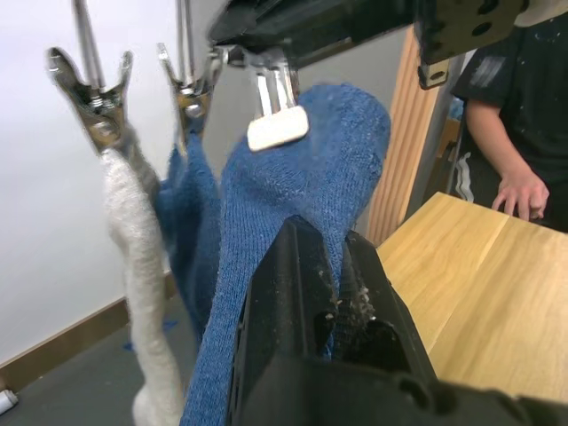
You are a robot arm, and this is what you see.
The nearer to the camera, of the dark shirt seen at (515, 115) and the surface at (475, 215), is the surface at (475, 215).
Along the camera's viewing axis, the blue sock seen at (303, 203) is 98 mm out.
Of the surface at (264, 17) and the surface at (493, 136), the one farther from the camera is the surface at (493, 136).
